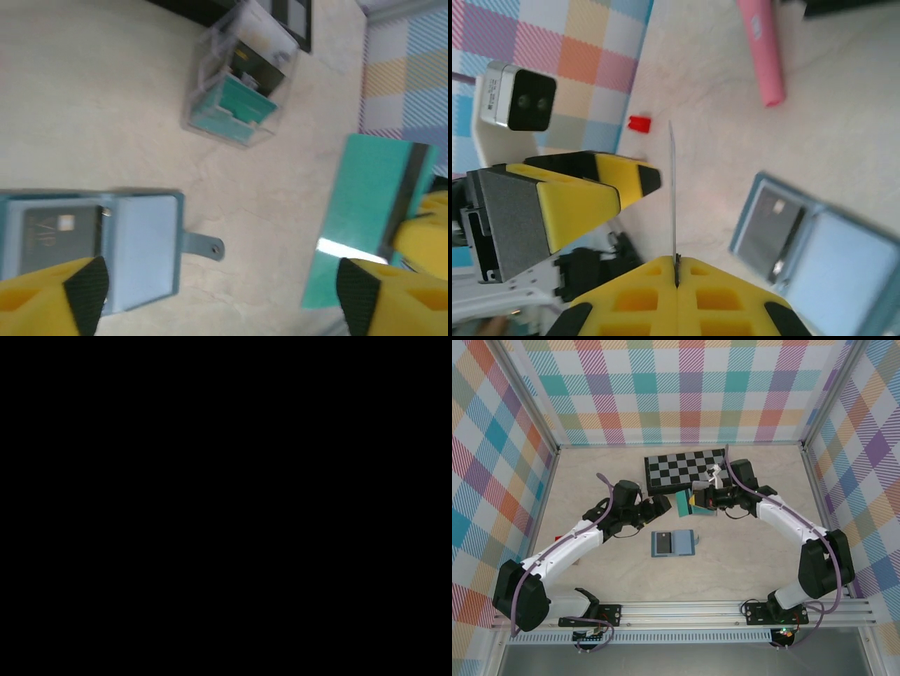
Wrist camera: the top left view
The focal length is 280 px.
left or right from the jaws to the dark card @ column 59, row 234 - left
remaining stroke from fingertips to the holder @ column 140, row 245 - 4.8 in
